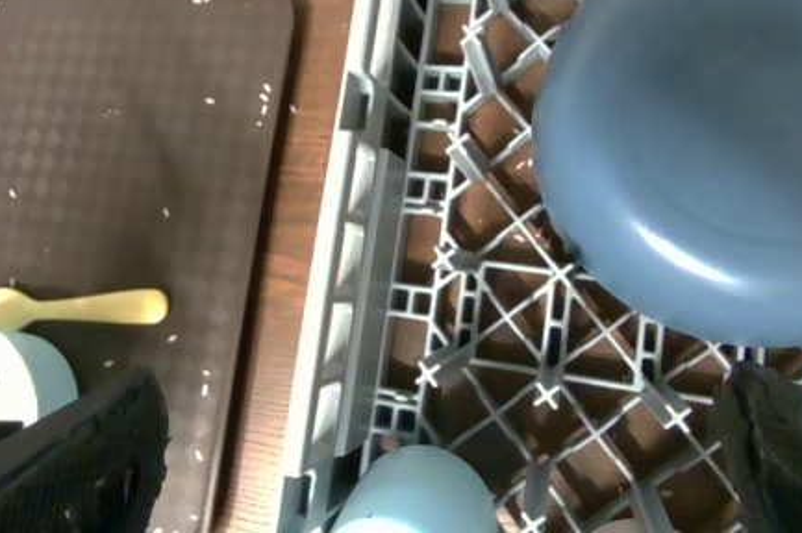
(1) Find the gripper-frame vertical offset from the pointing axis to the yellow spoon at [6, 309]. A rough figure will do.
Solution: down: 18 cm
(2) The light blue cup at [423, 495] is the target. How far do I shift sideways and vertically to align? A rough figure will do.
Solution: left: 0 cm, down: 15 cm
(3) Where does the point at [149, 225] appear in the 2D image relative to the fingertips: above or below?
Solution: above
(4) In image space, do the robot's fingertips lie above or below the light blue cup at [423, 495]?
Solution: above
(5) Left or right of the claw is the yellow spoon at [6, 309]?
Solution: left
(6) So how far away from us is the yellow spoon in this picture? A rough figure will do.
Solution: 42 cm
